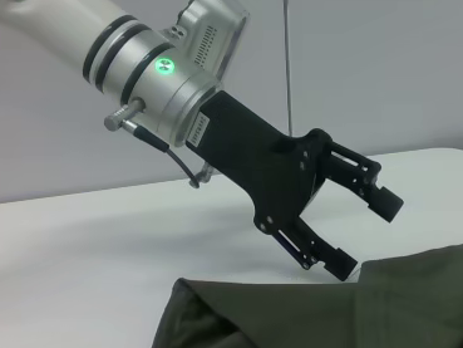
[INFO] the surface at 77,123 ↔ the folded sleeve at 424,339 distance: 0.468 m
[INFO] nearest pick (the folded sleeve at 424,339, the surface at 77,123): the folded sleeve at 424,339
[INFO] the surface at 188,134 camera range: 0.543 m
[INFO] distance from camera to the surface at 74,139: 0.814 m
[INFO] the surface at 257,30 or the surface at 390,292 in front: the surface at 390,292
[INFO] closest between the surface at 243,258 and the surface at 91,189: the surface at 243,258
